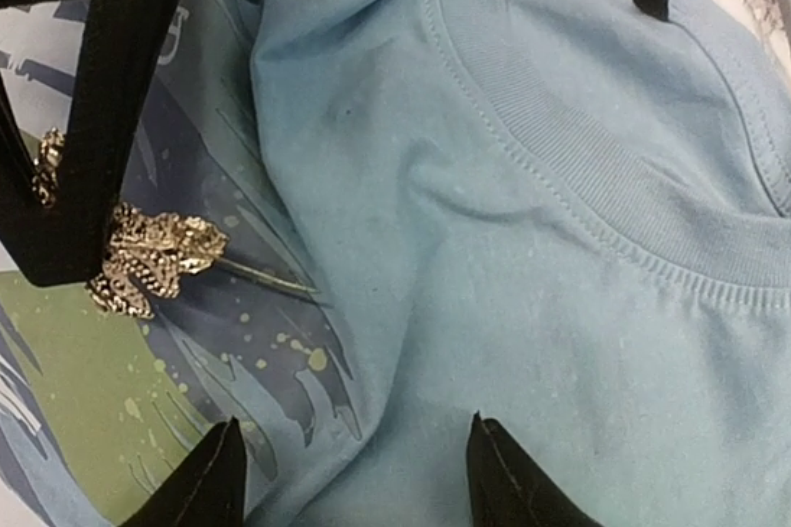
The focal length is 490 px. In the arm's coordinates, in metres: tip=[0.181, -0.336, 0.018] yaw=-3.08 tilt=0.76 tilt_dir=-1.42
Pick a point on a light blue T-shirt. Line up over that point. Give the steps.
Light blue T-shirt: at (536, 179)
Where the gripper would land: (357, 441)
Gap right in the image ~ 0.044 m
Gap up in the image ~ 0.058 m
Image right, in the arm's axes = (cos(yaw), sin(yaw)) = (cos(-3.08), sin(-3.08)) = (-0.998, -0.062)
Image up, in the arm's axes = (-sin(yaw), cos(yaw)) = (0.062, -0.998)
Move = gap right * image right + gap up * image up = 0.044 * (-0.998, -0.062) + 0.058 * (0.062, -0.998) = (-0.040, -0.061) m
Goal = tip + move = (0.181, -0.336) + (-0.040, -0.061) = (0.141, -0.397) m
Length of the move = sqrt((-0.040)**2 + (-0.061)**2) = 0.073 m
Lined up to begin with (within 0.02 m)? 0.073 >= 0.02, so no
